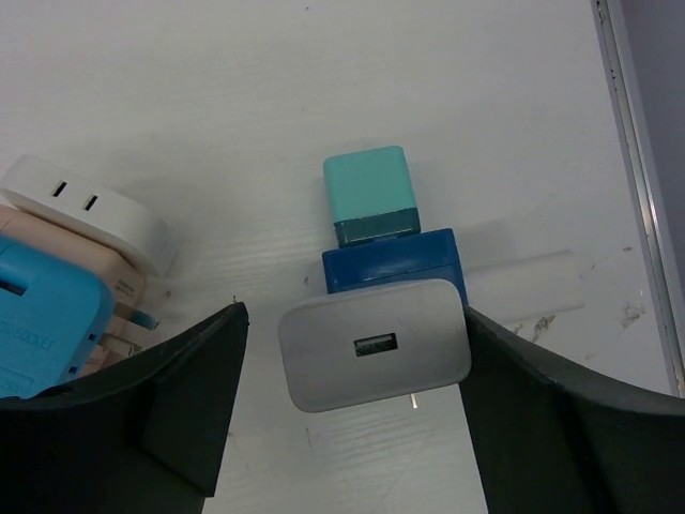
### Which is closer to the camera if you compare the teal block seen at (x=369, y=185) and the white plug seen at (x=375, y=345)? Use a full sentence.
Of the teal block seen at (x=369, y=185) and the white plug seen at (x=375, y=345), the shallower in depth is the white plug.

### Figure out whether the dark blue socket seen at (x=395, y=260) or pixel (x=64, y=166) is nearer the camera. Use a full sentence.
Weighing pixel (x=64, y=166) against the dark blue socket seen at (x=395, y=260) for camera distance, the nearer is the dark blue socket seen at (x=395, y=260).

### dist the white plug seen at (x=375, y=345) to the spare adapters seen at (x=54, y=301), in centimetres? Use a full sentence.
The direct distance between the white plug seen at (x=375, y=345) and the spare adapters seen at (x=54, y=301) works out to 11.4 cm.

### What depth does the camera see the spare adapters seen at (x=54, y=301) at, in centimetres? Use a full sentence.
The estimated depth of the spare adapters seen at (x=54, y=301) from the camera is 14.5 cm.

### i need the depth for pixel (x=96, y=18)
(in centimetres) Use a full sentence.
Looking through the camera, pixel (x=96, y=18) is about 22.7 cm away.

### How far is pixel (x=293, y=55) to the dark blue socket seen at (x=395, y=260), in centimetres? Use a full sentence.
The Euclidean distance from pixel (x=293, y=55) to the dark blue socket seen at (x=395, y=260) measures 14.0 cm.

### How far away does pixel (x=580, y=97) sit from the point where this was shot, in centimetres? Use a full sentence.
The z-distance from the camera to pixel (x=580, y=97) is 26.4 cm.

